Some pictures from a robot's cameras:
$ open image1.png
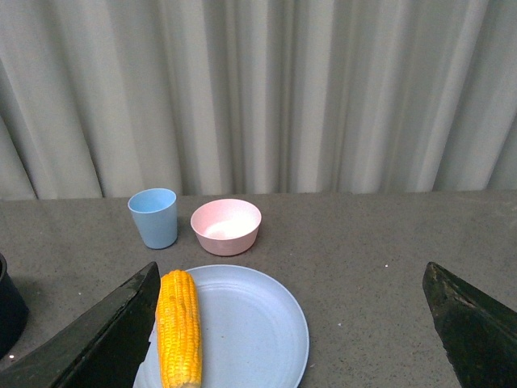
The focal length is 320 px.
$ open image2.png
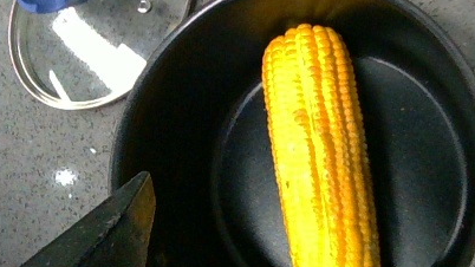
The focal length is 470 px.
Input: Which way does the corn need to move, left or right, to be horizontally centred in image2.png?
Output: Left
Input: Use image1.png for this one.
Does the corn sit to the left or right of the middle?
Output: Left
